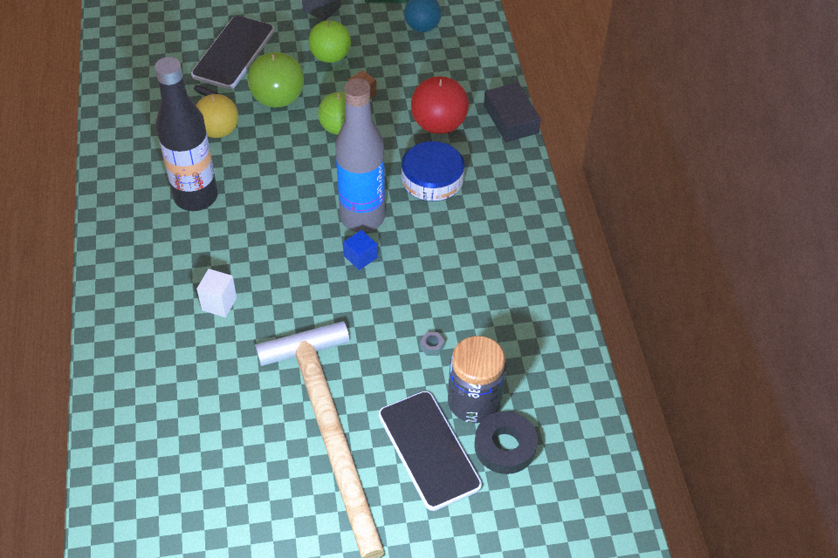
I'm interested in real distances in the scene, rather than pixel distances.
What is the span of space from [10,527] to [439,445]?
48.38 inches

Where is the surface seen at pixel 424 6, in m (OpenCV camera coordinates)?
(0.008, -0.406, 1.701)

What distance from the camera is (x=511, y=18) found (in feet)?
10.17

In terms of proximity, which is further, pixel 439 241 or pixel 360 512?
pixel 439 241

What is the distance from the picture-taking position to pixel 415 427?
1320 millimetres

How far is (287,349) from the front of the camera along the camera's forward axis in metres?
1.36

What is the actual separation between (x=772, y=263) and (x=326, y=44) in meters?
0.74

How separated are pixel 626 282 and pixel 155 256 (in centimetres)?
130.5

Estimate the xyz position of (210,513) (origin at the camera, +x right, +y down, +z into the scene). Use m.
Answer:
(-0.229, 0.259, 1.261)

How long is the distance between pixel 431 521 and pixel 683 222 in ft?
3.38

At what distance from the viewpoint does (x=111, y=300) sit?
143.4cm

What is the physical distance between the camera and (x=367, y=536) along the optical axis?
1219 millimetres

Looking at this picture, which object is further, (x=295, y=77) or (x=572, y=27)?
(x=572, y=27)

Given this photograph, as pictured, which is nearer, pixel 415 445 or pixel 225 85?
pixel 415 445

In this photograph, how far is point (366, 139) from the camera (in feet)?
4.53

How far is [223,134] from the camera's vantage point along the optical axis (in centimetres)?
158.4

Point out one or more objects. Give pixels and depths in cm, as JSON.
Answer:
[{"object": "phone", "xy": [233, 52], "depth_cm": 170.1}, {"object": "bottle", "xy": [183, 141], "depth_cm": 142.0}]

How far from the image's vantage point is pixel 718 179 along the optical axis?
1901mm
